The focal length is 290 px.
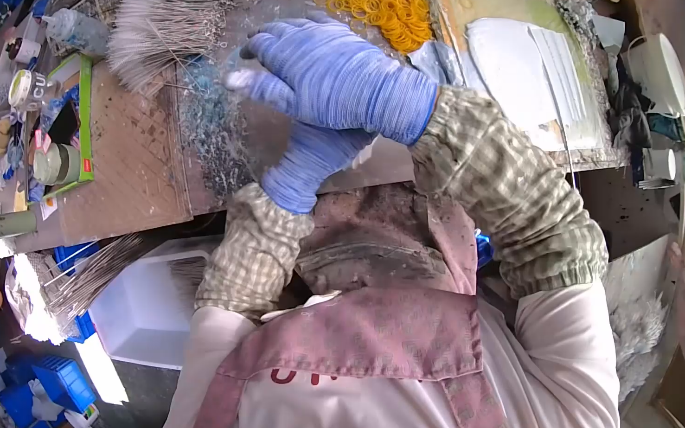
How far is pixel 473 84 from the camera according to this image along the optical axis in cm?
39.2

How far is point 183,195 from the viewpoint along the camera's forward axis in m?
0.426

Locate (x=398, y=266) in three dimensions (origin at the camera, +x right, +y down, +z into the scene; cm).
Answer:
(7.7, 7.0, 37.9)

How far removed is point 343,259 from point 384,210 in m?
0.142

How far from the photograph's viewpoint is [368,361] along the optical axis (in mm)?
201

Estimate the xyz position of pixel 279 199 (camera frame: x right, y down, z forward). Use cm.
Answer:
(-6.3, -1.5, 28.4)

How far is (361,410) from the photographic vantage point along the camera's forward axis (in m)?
0.174

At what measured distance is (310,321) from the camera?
0.819ft

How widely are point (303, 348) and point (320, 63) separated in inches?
8.83

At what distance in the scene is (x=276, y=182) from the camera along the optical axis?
11.11 inches

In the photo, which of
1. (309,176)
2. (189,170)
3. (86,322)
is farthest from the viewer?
(86,322)

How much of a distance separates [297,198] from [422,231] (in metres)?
0.253

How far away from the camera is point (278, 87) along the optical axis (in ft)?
0.619

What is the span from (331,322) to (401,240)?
0.233 metres

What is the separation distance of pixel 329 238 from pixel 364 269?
0.122 meters

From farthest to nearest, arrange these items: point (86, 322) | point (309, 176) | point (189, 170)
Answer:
point (86, 322) → point (189, 170) → point (309, 176)

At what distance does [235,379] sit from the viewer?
0.663 ft

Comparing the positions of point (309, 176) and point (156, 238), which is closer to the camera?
point (309, 176)

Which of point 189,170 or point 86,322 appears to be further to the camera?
point 86,322

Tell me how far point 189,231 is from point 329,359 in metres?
0.717

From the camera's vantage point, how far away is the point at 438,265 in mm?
416

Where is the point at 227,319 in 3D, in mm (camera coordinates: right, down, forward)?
(-121, 113, 272)
